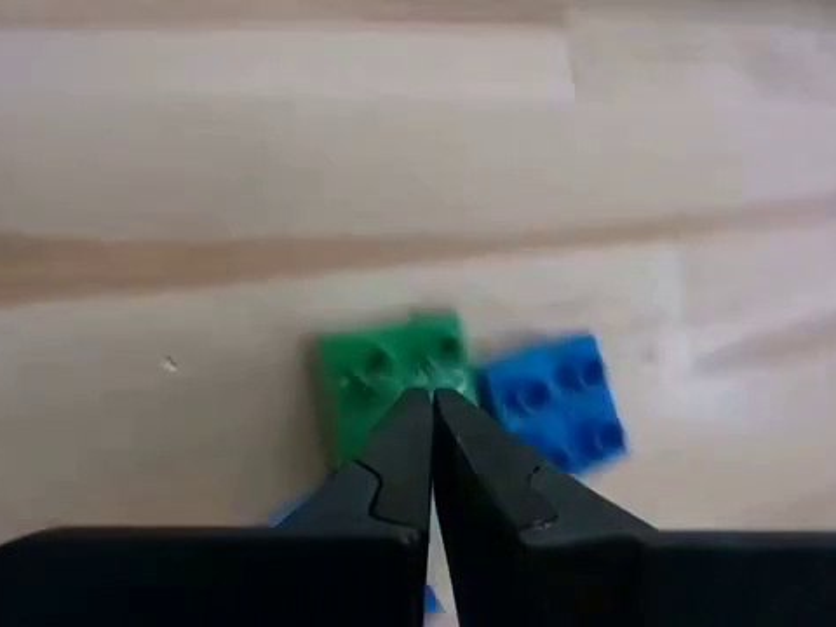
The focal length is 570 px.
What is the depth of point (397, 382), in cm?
12.5
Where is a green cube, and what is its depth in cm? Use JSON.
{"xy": [382, 359], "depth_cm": 12.6}
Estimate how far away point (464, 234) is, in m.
0.151
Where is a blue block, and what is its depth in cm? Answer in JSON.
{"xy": [544, 385], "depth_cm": 13.5}
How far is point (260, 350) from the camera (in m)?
0.131
